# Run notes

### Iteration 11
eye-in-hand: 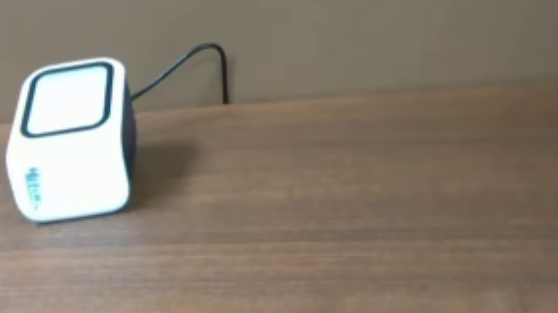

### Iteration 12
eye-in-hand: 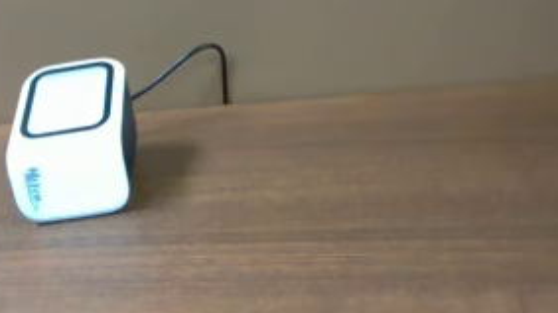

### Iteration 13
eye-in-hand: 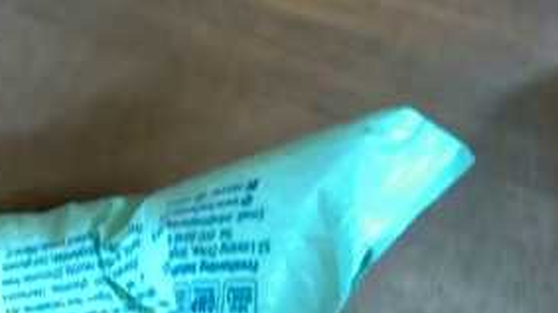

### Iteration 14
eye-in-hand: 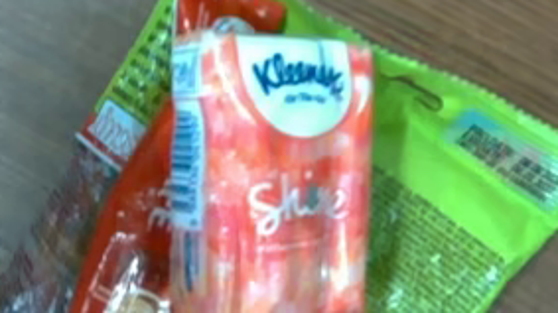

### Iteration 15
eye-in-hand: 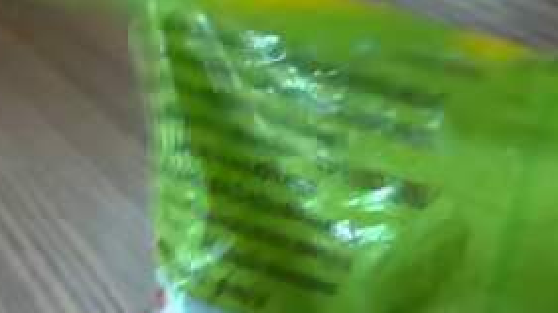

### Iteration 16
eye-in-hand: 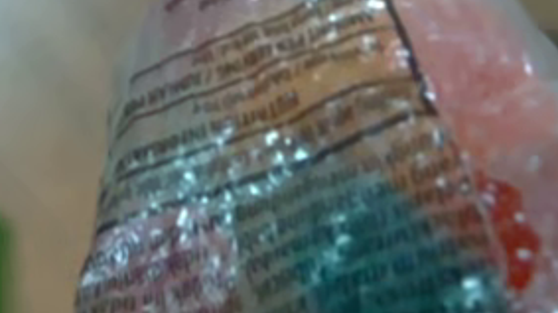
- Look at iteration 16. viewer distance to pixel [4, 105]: 0.362 metres
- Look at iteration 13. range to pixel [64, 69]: 0.134 metres
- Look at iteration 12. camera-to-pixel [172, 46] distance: 0.621 metres
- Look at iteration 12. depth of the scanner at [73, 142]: 0.472 metres
